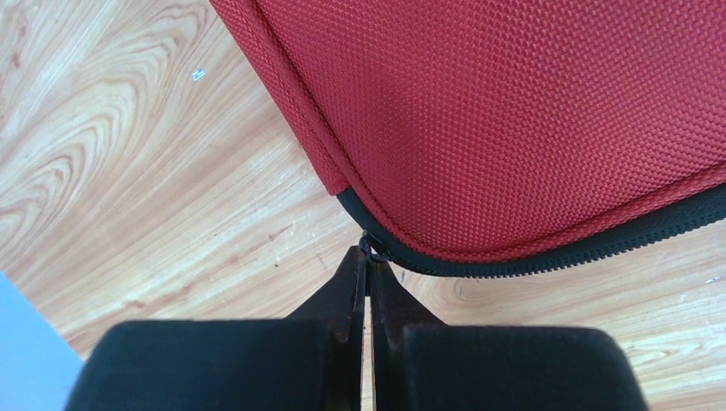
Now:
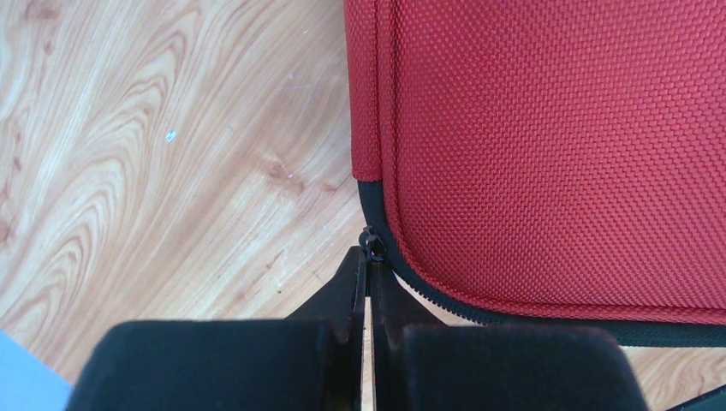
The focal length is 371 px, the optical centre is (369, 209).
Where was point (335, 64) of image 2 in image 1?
hidden
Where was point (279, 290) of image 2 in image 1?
[276, 264]
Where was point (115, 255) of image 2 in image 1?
[107, 185]
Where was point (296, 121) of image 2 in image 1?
hidden
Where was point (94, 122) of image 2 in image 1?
[114, 37]
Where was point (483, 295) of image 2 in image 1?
moved
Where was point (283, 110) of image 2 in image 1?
hidden
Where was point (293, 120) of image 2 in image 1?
hidden
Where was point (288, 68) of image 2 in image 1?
hidden
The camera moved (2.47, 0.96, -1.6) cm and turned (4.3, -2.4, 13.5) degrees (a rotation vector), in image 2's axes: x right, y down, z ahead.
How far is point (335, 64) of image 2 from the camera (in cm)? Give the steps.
Same point in image 1: hidden, so can't triangulate
Depth by eye ≈ 20.4 cm
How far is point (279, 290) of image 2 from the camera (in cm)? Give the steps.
Same point in image 1: (276, 264)
Lens distortion: small
Without the rotation = (276, 264) rotated by (-4.3, 2.4, -13.5) degrees = (310, 311)
Shift in x = 310 - 279 = 31 px
Pixels from centre = 310 - 369 = -59 px
Depth = (focal length * move right - pixels from centre * move ahead) / shift = (371 * 2.47 - (-59) * (-1.6)) / 31 = (916.37 - 94.4) / 31 = 821.97 / 31 = 26.5 cm
